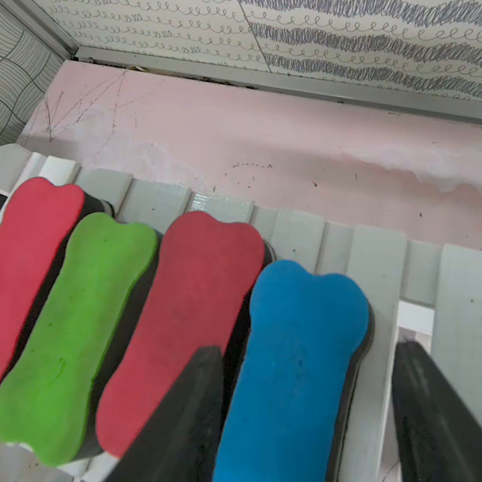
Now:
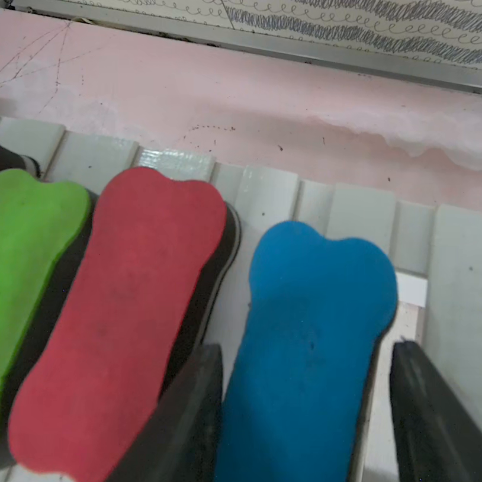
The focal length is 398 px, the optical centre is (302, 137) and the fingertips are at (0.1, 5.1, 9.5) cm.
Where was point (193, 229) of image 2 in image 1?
[238, 263]
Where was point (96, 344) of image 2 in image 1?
[163, 355]
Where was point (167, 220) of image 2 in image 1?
[217, 255]
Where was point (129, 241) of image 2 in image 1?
[188, 272]
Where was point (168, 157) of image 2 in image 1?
[215, 201]
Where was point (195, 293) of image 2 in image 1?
[239, 315]
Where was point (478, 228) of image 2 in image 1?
[478, 265]
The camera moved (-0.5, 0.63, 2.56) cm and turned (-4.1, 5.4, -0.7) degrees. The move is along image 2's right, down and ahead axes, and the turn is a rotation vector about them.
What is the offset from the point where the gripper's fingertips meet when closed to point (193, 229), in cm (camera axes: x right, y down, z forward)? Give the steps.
In image 1: (238, 263)
Lens distortion: small
With the camera's turn undone = (238, 263) rotated by (4.1, -5.4, 0.7) degrees = (199, 233)
Shift in x = 199 - 193 = 6 px, too small to triangulate
Depth ≈ 10.9 cm
Right of the camera = (x - centre x) * depth / focal length = (193 - 302) * 10.9 / 398 = -3.0 cm
Down from the camera = (y - centre y) * depth / focal length = (229 - 137) * 10.9 / 398 = 2.5 cm
Offset = (right, down, depth) - fingertips = (-3.0, 2.5, 10.9) - (0.1, 5.1, 9.5) = (-3.1, -2.6, 1.4) cm
If I closed now, would that point be between the fingertips? no
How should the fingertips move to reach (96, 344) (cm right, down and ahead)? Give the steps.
In image 1: (163, 355)
Lens distortion: small
With the camera's turn undone = (163, 355) rotated by (4.1, -5.4, 0.7) degrees = (123, 325)
Shift in x = 123 - 96 = 27 px
Pixels from centre = 123 - 302 = -179 px
Depth = (focal length * move right - pixels from centre * move ahead) / shift = (398 * (-0.5) - (-179) * 2.56) / 27 = (-199 - (-458.24)) / 27 = 259.24 / 27 = 9.6 cm
Right of the camera ≈ -5.0 cm
Down from the camera ≈ 4.7 cm
Offset = (right, down, depth) - fingertips = (-5.0, 4.7, 9.6) - (0.1, 5.1, 9.5) = (-5.1, -0.4, 0.1) cm
If I closed now, would that point be between the fingertips? no
